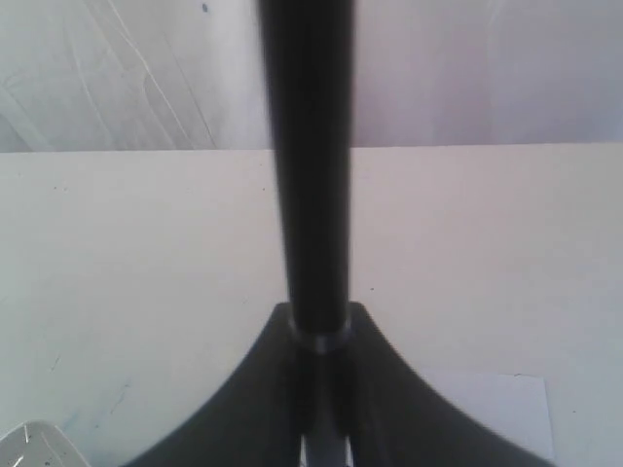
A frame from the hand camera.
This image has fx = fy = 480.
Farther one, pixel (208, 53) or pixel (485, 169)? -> Pixel (208, 53)
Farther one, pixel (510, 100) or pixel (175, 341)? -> Pixel (510, 100)
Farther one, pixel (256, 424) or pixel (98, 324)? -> Pixel (98, 324)
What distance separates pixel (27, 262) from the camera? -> ~54.7 cm
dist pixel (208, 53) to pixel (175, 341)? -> ~38.3 cm
